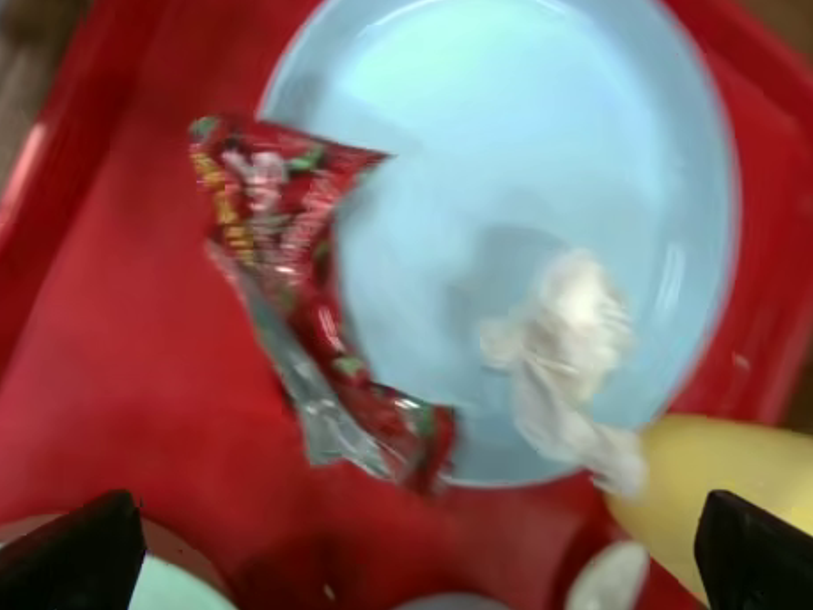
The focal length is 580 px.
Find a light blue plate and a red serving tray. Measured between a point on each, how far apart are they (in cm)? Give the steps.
Light blue plate: at (535, 100), depth ≈ 21.2 cm
Red serving tray: at (94, 389), depth ≈ 17.6 cm
Gap across the image ≈ 17.6 cm
Depth gap = 21.2 − 17.6 = 3.6 cm
Straight-line distance = √(gap across the image² + depth gap²) = √(17.6² + 3.6²) = 18.0 cm
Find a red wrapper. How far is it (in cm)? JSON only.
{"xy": [278, 174], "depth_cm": 15.1}
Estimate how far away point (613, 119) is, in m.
0.22
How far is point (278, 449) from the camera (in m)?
0.20
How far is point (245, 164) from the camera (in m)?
0.15
